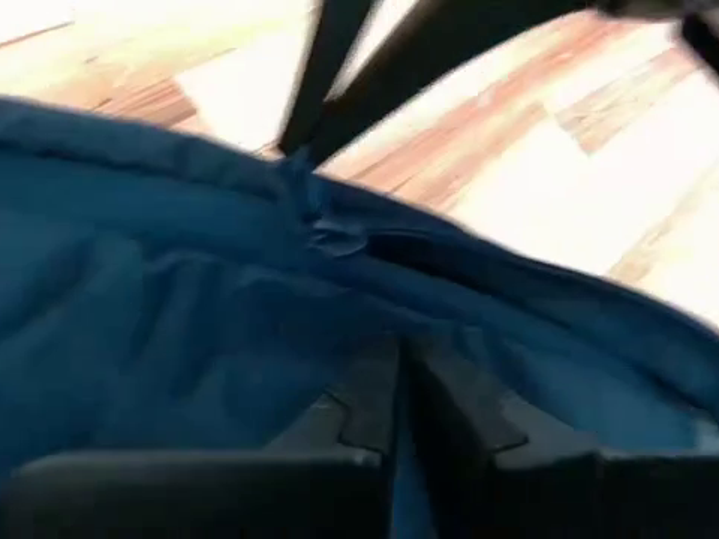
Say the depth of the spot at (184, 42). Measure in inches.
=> 7.9 in
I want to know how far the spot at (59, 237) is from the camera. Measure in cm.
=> 14.2 cm
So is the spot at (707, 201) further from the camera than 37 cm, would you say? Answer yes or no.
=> no
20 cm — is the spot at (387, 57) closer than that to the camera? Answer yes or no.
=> yes
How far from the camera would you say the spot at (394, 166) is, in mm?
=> 214 mm
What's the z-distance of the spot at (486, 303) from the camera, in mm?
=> 138 mm
